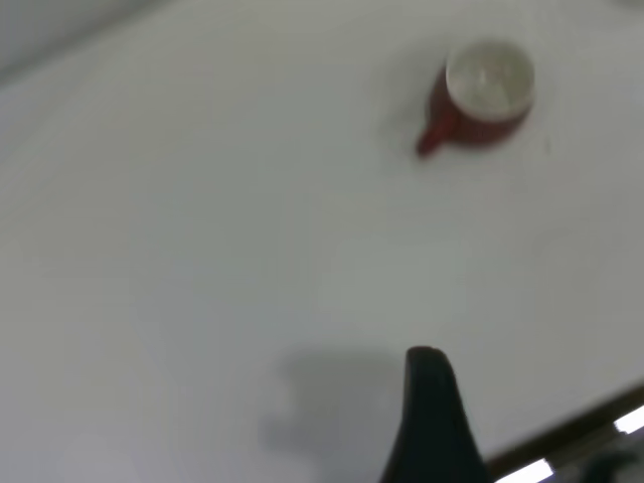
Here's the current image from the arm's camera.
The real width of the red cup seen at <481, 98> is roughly 9.7 cm.
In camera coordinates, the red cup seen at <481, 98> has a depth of 56.7 cm.
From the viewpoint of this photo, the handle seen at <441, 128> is 53.9 cm away.
